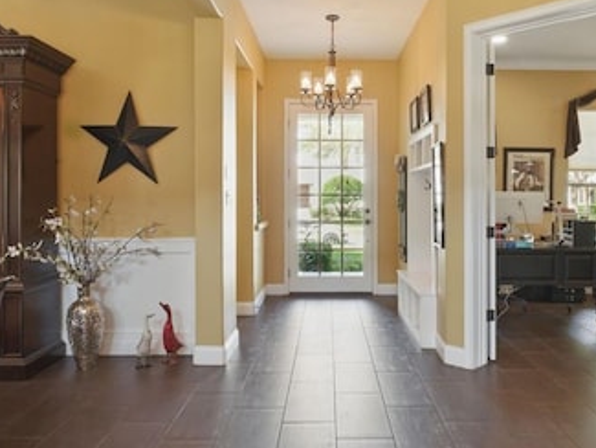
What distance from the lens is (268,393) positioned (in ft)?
11.3

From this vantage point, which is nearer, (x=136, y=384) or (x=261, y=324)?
(x=136, y=384)

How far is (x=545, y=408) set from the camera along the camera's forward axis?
123 inches

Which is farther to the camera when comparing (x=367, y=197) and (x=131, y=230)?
(x=367, y=197)

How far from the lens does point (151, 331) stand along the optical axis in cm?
425

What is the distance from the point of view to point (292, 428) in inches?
116

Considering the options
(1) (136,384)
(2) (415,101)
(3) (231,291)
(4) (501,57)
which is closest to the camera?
(1) (136,384)

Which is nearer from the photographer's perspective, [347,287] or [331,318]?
[331,318]

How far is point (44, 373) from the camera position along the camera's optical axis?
3.96 m

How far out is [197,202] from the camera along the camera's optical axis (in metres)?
4.05

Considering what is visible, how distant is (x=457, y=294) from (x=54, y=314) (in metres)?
3.11

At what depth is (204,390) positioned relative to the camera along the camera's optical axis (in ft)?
11.7

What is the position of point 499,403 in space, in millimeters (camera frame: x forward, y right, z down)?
(3224, 1267, 1108)

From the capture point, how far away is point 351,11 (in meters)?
4.77

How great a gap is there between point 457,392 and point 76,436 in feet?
7.47

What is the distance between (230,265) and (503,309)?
2.94 m

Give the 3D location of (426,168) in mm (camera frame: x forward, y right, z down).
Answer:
(4856, 1239, -541)

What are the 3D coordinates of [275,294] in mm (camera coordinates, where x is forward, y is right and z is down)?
(6590, -250, 867)

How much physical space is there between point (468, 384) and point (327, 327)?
173cm

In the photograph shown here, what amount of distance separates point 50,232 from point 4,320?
0.69m

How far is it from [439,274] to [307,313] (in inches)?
73.0

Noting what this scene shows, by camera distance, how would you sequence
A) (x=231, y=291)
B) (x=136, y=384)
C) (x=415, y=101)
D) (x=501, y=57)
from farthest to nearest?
1. (x=501, y=57)
2. (x=415, y=101)
3. (x=231, y=291)
4. (x=136, y=384)

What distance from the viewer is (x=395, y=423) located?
2960 millimetres
